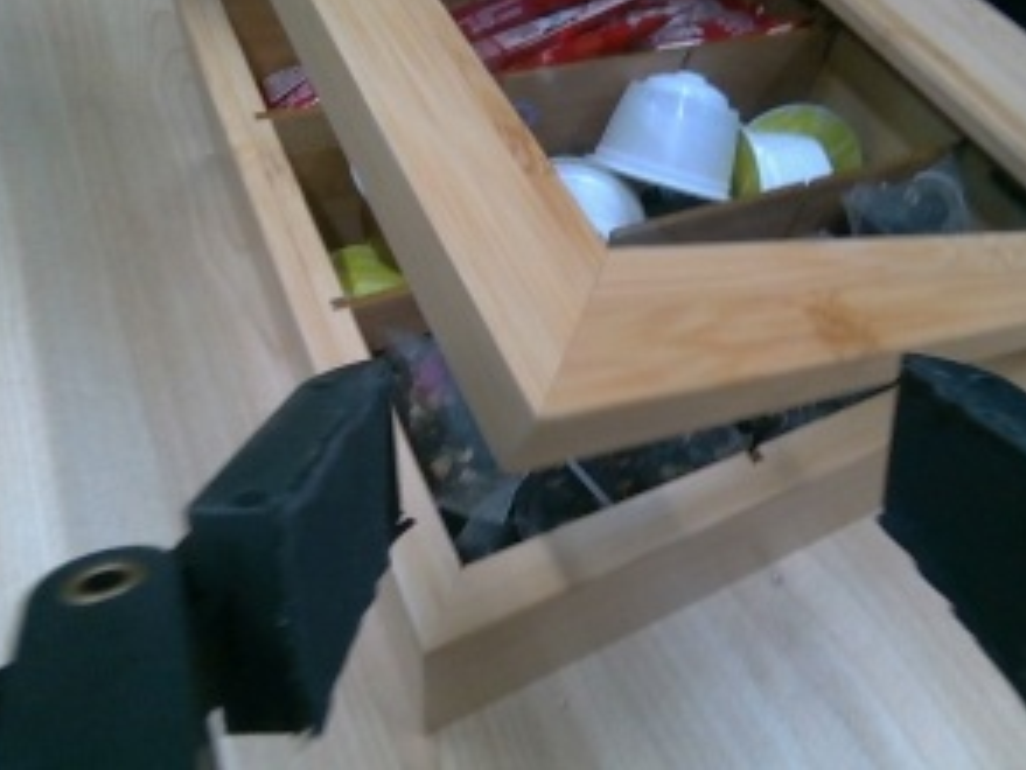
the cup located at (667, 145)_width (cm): 4
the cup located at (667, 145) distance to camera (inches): 9
